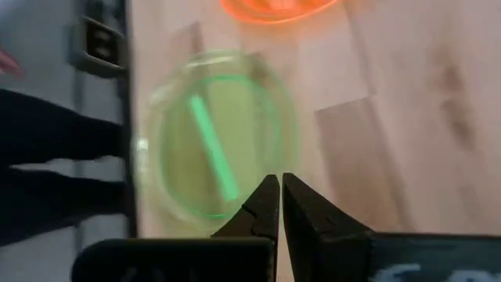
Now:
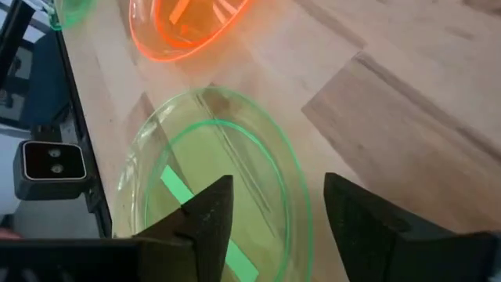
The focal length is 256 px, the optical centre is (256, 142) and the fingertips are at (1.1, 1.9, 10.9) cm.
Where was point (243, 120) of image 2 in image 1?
[271, 94]
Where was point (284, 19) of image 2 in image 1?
[336, 37]
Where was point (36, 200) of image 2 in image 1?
[83, 70]
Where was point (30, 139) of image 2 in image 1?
[86, 14]
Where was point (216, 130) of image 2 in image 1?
[248, 90]
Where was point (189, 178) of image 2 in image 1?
[214, 114]
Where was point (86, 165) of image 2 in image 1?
[122, 56]
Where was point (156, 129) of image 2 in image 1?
[202, 65]
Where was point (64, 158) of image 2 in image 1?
[109, 44]
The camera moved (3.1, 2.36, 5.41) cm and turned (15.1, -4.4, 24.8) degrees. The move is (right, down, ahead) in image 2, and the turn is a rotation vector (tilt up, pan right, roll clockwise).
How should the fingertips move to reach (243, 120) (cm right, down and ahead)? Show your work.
In image 1: (271, 94)
Lens distortion: small
With the camera's turn undone = (271, 94) rotated by (-15.1, 4.4, -24.8) degrees = (283, 154)
Parallax in x = 283 − 243 = 40 px
Pixels from centre = 283 − 256 = 27 px
Depth = (focal length × move right − pixels from centre × move ahead) / parallax = (256 × 3.1 − 27 × 5.41) / 40 = (793.6 − 146.07) / 40 = 647.53 / 40 = 16.2 cm
Right of the camera = (x − centre x) × depth / focal length = (243 − 256) × 16.2 / 256 = -0.8 cm
Down from the camera = (y − centre y) × depth / focal length = (120 − 142) × 16.2 / 256 = -1.4 cm
From the fingertips = (right, down, depth) − fingertips = (-0.8, -1.4, 16.2) − (1.1, 1.9, 10.9) = (-1.9, -3.3, 5.3) cm
Between the fingers? no
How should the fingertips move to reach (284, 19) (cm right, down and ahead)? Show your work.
In image 1: (336, 37)
Lens distortion: small
With the camera's turn undone = (336, 37) rotated by (-15.1, 4.4, -24.8) degrees = (315, 81)
Parallax in y = 81 − 19 = 62 px
Pixels from centre = 81 − 142 = -61 px
Depth = (focal length × move down − pixels from centre × move ahead) / parallax = (256 × 2.36 − (-61) × 5.41) / 62 = (604.16 − (-330.01)) / 62 = 934.17 / 62 = 15.1 cm
Right of the camera = (x − centre x) × depth / focal length = (284 − 256) × 15.1 / 256 = 1.7 cm
Down from the camera = (y − centre y) × depth / focal length = (19 − 142) × 15.1 / 256 = -7.3 cm
From the fingertips = (right, down, depth) − fingertips = (1.7, -7.3, 15.1) − (1.1, 1.9, 10.9) = (0.6, -9.2, 4.2) cm
Between the fingers? no
